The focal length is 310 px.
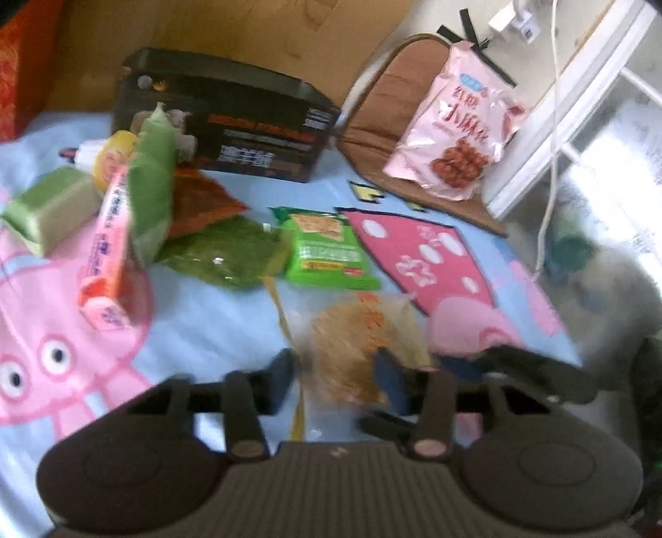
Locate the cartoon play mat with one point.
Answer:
(215, 331)

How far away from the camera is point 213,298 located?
16.2 cm

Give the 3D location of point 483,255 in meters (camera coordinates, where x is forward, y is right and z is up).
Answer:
(0.394, 0.201, 0.040)

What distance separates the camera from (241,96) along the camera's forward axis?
7.80 inches

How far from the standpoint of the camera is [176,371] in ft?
0.415

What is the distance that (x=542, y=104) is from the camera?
0.466m

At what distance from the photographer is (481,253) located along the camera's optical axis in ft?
1.297

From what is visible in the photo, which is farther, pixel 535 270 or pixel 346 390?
pixel 535 270

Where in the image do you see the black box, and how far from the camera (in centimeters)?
[232,124], 21.4 centimeters

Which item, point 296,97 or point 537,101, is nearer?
point 296,97

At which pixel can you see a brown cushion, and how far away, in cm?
(372, 137), 43.5 cm

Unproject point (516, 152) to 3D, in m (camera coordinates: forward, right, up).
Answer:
(0.555, 0.395, 0.291)

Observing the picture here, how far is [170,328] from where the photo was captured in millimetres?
138

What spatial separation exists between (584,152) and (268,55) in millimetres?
625

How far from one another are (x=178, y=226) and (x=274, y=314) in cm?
8.0

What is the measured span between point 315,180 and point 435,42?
285mm

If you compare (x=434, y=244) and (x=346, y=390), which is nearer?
(x=346, y=390)

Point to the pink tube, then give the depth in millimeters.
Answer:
(106, 253), 119 millimeters

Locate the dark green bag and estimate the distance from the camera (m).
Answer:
(226, 253), 0.172 m

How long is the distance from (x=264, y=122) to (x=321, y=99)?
8.7 cm

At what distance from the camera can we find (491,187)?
0.627 metres

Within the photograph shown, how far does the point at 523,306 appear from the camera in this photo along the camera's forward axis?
0.361 m

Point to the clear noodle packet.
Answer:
(364, 348)
